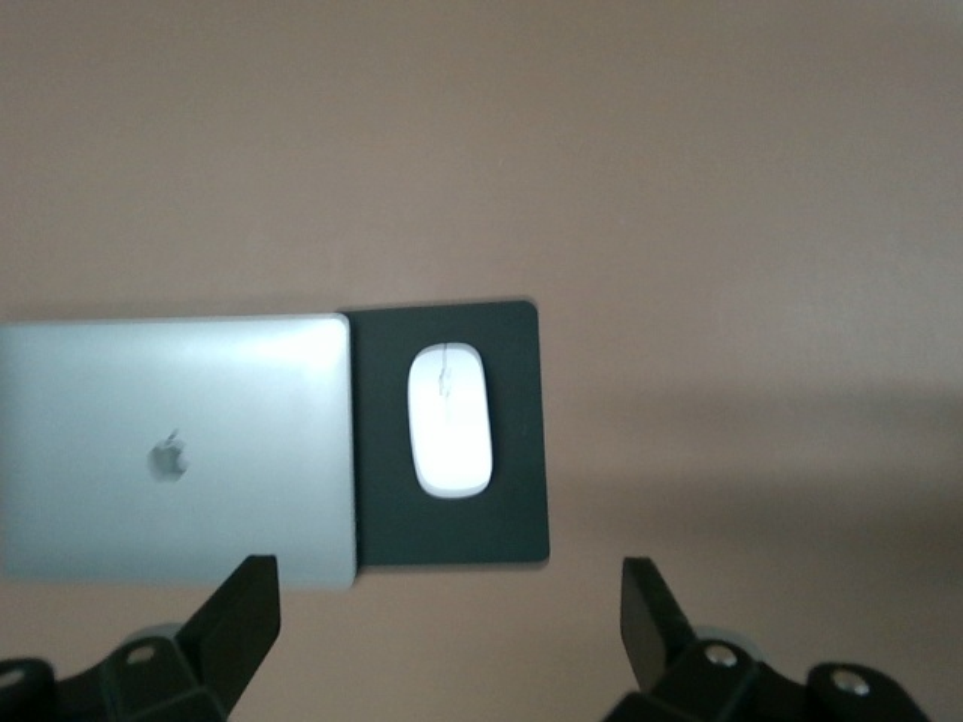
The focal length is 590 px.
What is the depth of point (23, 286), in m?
0.481
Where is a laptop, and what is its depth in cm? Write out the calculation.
Location: (175, 447)
Edge pixels: (178, 319), (178, 581)
Size in the image = 581 - 319 = 262 px
Real size ≈ 21.2 cm
Distance from the camera = focal length × real size / size in the image = 590 × 21.2 / 262 = 47.7 cm
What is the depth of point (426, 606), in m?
0.459
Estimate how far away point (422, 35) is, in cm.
45.3
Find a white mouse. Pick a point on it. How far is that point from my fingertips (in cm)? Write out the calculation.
Where the fingertips would meet: pixel (449, 587), depth ≈ 16.4 cm
White mouse: pixel (449, 424), depth ≈ 45.0 cm
Forward = object depth - fingertip depth = 45.0 - 16.4 = 28.6 cm
Right of the fingertips ≈ -1.8 cm
Down from the fingertips ≈ -1.8 cm
Total distance = √(forward² + right² + down²) = √(28.6² + (-1.8)² + (-1.8)²) = 28.7 cm
